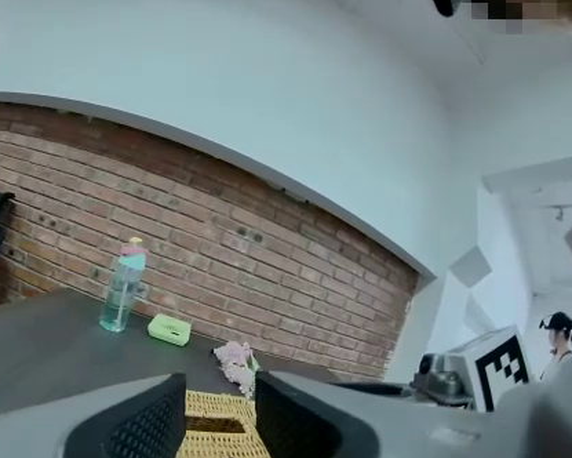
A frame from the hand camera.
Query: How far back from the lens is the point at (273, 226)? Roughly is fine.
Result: Approximately 35 in
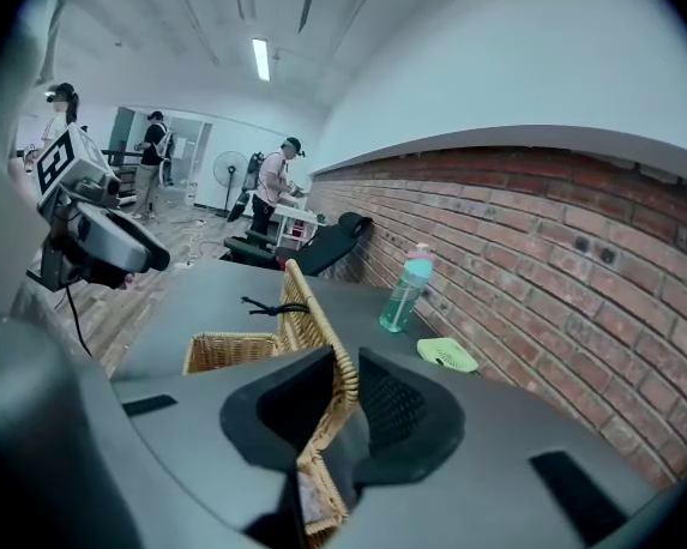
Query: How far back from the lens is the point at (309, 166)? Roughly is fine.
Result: Approximately 151 in
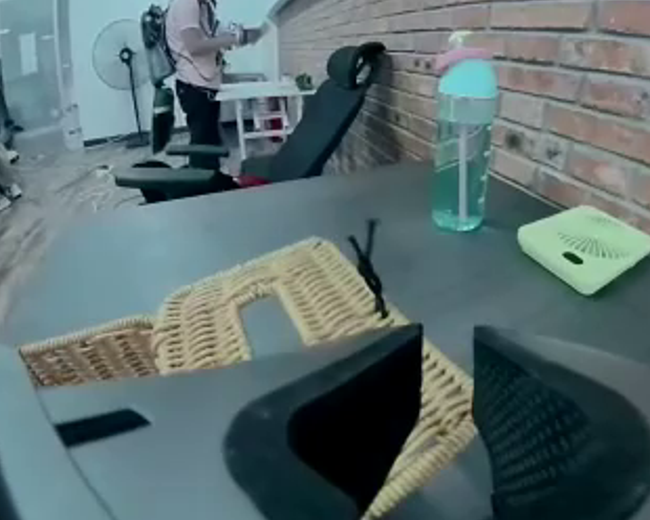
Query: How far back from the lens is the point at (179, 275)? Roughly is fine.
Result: Approximately 17 in
